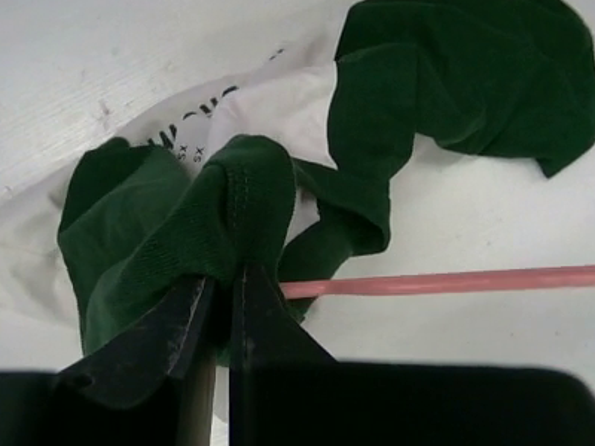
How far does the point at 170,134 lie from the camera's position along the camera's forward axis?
0.424 metres

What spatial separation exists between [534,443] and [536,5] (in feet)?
1.576

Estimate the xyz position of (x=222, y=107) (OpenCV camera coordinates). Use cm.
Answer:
(-3.9, -6.0, 29.9)

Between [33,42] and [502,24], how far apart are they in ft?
1.151

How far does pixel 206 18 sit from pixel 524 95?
24.8 centimetres

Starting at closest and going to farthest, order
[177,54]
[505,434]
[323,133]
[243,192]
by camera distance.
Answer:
[505,434] → [243,192] → [323,133] → [177,54]

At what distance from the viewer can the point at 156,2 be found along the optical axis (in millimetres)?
442

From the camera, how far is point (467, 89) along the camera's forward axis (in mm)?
427

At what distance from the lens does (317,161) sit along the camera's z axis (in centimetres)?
30.8

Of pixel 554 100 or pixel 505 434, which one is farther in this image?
pixel 554 100

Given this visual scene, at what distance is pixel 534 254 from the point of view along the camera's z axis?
0.474 metres

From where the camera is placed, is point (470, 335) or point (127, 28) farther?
point (470, 335)

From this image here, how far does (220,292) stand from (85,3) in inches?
15.32

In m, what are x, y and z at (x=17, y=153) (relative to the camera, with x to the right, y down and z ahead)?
(-0.217, -0.053, 0.430)

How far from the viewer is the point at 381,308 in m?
0.461

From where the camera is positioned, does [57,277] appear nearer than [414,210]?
Yes

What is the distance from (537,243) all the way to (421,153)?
0.116m

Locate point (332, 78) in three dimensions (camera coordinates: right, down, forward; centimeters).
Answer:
(1.9, -8.1, 32.4)

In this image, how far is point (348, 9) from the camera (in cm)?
41.7

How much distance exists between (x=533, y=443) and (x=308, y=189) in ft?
0.842

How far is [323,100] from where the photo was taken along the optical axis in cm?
31.9

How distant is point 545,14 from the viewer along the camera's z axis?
1.465 ft

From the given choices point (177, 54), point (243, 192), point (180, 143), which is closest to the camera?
point (243, 192)
